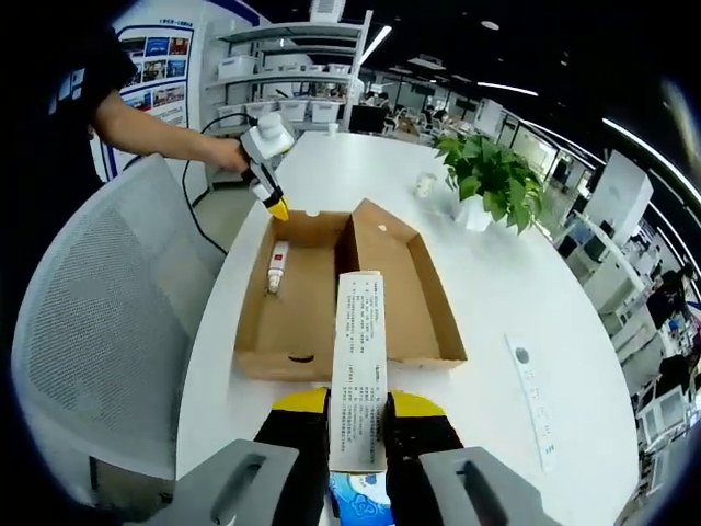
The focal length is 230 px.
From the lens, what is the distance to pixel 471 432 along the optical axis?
26.6 centimetres

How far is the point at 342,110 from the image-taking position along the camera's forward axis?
1.842 m

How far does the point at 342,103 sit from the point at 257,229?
6.724 ft

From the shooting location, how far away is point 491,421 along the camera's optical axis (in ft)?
0.915

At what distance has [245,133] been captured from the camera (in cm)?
28.6

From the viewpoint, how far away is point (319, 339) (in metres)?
0.338

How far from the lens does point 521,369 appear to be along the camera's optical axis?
35.0 cm

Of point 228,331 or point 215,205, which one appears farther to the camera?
point 215,205

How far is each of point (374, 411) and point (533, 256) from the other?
2.785 ft

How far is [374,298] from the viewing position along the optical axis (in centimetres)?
13.8

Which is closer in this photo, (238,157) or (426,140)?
(238,157)

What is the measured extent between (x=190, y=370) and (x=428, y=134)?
611.5 cm

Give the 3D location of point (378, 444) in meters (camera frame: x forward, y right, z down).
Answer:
(0.088, 0.008, 0.074)

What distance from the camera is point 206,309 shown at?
0.335 m

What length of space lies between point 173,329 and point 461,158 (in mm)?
766

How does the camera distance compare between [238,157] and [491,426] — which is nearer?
[491,426]

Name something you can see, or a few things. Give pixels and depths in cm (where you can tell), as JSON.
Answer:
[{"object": "flat white strip", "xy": [531, 400], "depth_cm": 30.4}, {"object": "grey mesh chair", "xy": [99, 329]}, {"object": "tube", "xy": [276, 265], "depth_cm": 38.8}]

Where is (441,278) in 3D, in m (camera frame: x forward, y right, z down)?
(0.483, 0.178, -0.008)
